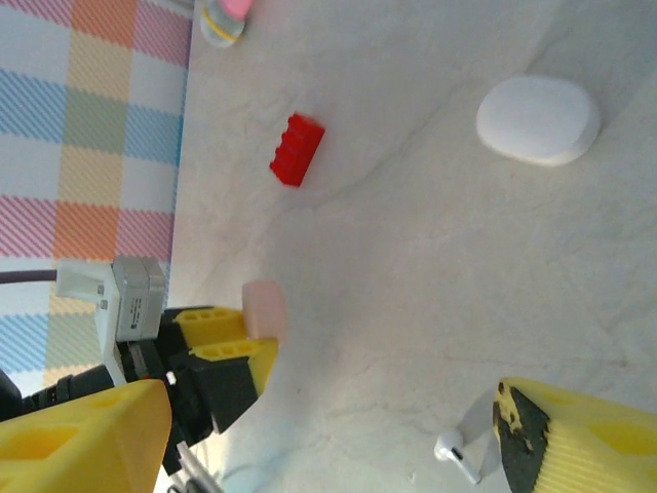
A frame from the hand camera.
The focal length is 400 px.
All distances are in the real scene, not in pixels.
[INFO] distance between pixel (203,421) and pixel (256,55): 41.1 centimeters
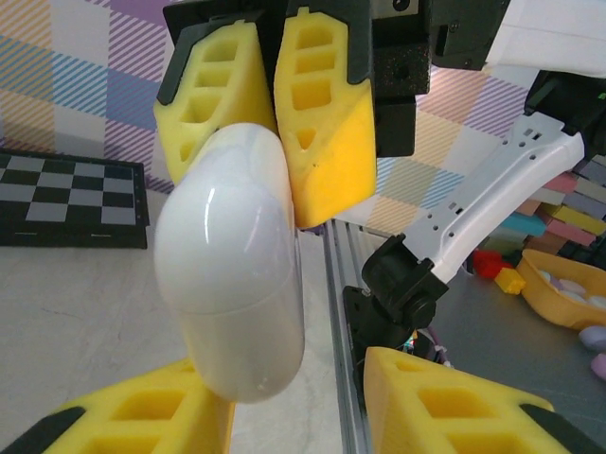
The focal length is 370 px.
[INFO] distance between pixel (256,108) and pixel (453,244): 33.2 centimeters
